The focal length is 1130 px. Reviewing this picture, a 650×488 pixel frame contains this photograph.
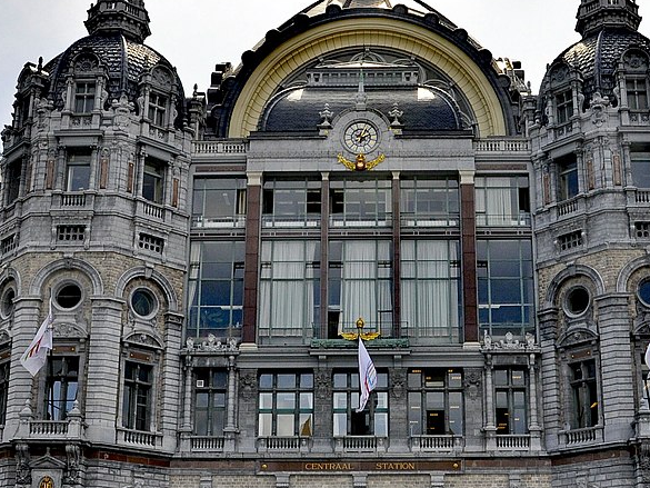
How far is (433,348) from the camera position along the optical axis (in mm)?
57463

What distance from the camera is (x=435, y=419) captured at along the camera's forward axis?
57011 millimetres

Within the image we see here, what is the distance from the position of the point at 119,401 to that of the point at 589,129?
27.4 m

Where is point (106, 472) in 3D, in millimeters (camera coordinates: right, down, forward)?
(-10330, 10820, 53871)

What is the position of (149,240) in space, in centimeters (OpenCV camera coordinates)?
(-904, -17, 5877)

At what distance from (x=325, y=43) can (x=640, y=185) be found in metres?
20.7

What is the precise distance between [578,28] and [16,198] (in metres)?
33.0

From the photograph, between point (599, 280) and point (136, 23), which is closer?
point (599, 280)

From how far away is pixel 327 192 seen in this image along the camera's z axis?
60.8 metres

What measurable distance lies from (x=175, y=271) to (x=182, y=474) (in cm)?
1047

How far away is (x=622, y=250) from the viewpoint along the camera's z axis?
182ft

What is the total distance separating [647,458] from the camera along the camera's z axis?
5111cm

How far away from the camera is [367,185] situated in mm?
61314

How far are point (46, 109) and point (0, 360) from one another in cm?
1322

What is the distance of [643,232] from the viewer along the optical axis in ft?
184

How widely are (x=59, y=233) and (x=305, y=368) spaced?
14.1 m

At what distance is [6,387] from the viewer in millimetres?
56757

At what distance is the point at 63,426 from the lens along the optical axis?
176 feet

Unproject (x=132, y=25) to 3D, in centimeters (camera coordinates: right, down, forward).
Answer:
(-1097, -1252, 6521)
